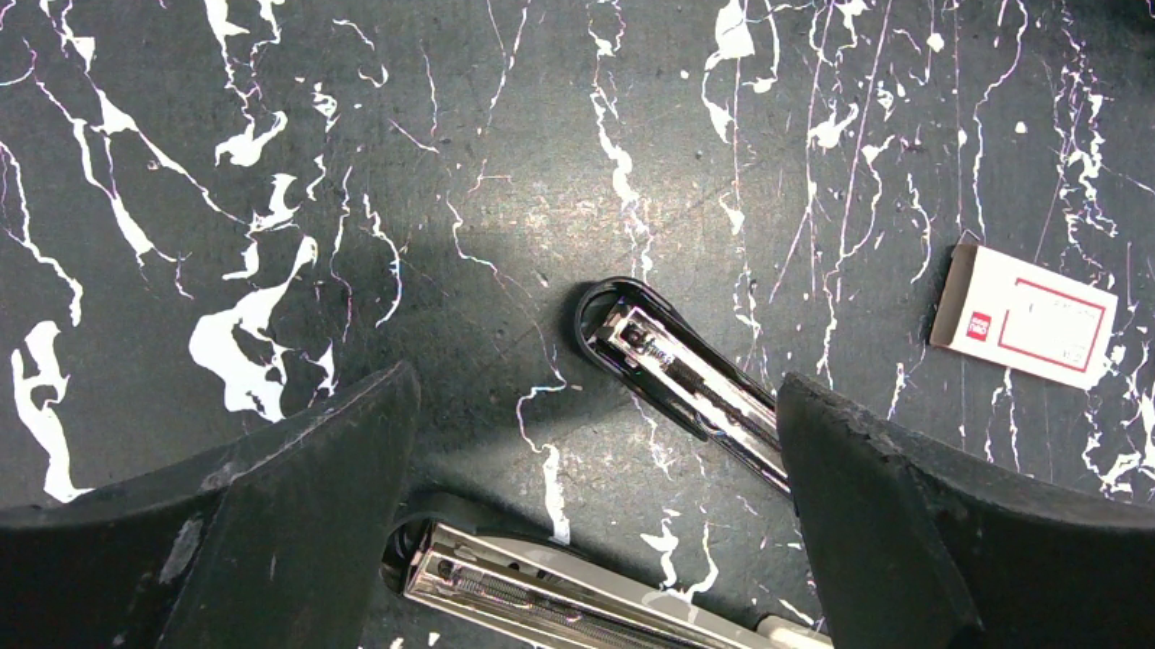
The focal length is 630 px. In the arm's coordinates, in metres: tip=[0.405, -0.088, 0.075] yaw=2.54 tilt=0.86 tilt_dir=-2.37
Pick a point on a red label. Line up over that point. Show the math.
Red label: pixel (980, 323)
Where the gripper would land: (554, 355)
Gap right in the picture ≈ 0.154 m
Gap up in the picture ≈ 0.010 m
Picture right, in the arm's axes = (cos(yaw), sin(yaw)) = (cos(2.54), sin(2.54)) = (-0.824, 0.566)
Picture up, in the arm's axes = (-sin(yaw), cos(yaw)) = (-0.566, -0.824)
Move = gap right × picture right + gap up × picture up = 0.154 × (-0.824, 0.566) + 0.010 × (-0.566, -0.824) = (-0.133, 0.079) m
Target = tip + move = (0.405, -0.088) + (-0.133, 0.079) = (0.272, -0.009) m
Distance to move = √((-0.133)² + 0.079²) = 0.155 m
Lined up before the move (within 0.02 m)? 0.155 ≥ 0.02, so no
